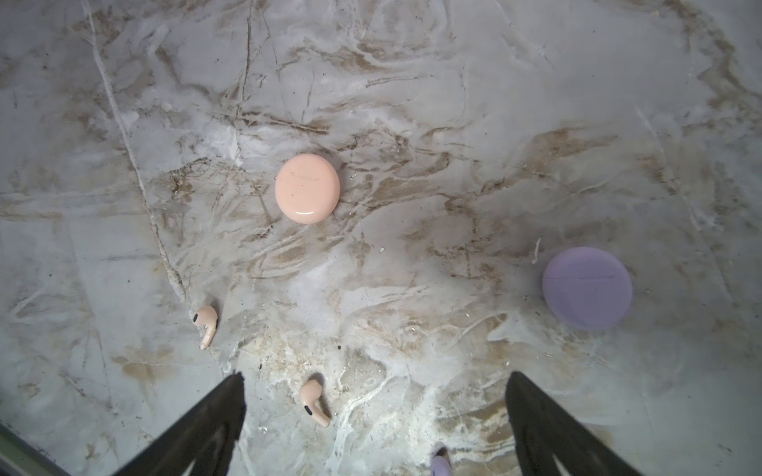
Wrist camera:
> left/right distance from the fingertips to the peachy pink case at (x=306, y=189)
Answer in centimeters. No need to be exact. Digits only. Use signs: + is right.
-5
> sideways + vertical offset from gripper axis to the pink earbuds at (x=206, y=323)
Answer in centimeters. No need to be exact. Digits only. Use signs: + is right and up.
(-13, -7)
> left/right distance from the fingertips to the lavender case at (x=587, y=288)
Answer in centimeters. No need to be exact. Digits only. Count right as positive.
14
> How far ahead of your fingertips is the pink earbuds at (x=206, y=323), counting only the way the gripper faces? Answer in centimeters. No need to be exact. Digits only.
10
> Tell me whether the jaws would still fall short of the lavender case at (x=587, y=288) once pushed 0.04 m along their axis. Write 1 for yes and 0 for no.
1
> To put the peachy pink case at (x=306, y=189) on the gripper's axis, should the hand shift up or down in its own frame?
up
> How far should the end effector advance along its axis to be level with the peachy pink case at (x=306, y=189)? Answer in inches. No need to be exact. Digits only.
5
